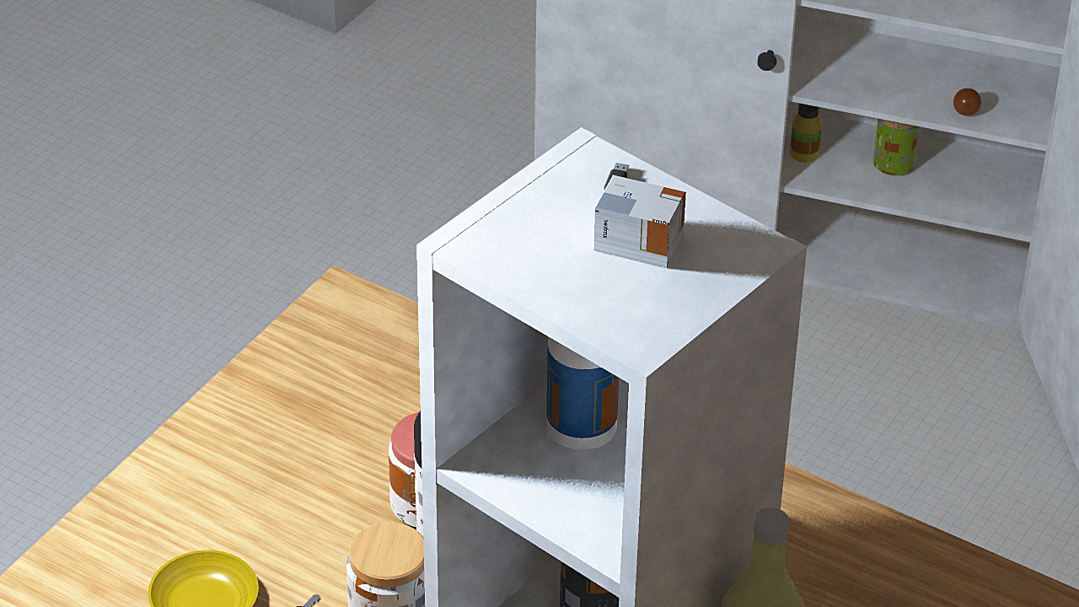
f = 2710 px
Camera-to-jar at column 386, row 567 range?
258cm
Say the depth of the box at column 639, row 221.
225cm
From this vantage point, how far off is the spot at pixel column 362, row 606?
261cm
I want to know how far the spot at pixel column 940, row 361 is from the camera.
398cm
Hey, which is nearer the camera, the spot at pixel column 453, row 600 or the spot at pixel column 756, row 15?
the spot at pixel column 453, row 600
